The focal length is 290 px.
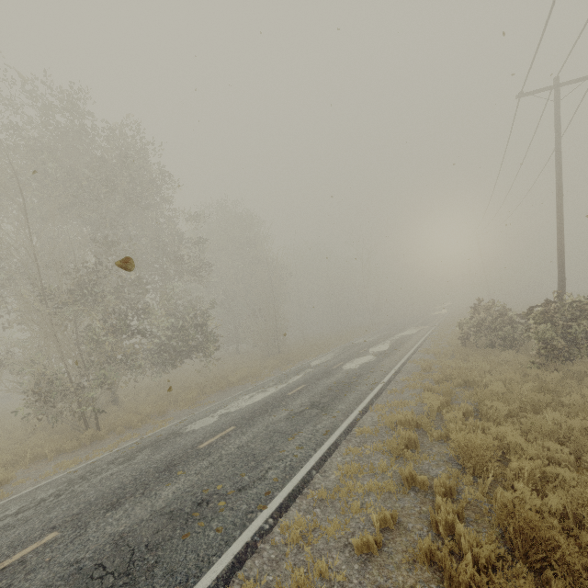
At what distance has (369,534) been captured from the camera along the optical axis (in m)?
4.38

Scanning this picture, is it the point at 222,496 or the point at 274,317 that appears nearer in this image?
the point at 222,496

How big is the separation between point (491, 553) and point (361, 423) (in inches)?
213

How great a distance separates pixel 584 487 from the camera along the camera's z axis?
489 centimetres

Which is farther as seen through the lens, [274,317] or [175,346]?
[274,317]

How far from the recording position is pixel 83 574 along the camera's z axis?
449cm

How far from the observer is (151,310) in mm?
15414

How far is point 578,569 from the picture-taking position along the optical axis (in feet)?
11.0

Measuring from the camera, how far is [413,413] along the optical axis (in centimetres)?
919

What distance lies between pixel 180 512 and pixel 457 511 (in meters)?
4.93

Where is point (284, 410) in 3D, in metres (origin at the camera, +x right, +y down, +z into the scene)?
(-0.36, 4.29, 10.85)

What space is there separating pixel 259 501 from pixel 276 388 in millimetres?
8917

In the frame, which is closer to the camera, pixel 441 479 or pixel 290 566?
pixel 290 566

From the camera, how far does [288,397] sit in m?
12.5

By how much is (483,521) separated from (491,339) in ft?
43.9

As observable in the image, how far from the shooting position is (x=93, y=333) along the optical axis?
12672 millimetres

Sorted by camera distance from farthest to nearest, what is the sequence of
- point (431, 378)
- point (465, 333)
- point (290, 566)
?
point (465, 333), point (431, 378), point (290, 566)

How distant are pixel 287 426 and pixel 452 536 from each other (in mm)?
5505

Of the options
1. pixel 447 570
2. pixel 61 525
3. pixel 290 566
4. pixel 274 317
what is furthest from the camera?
pixel 274 317

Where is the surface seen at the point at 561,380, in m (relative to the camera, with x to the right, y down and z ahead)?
(8.58, 2.78, 9.41)

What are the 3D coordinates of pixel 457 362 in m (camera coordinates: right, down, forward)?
(7.60, 3.19, 13.70)
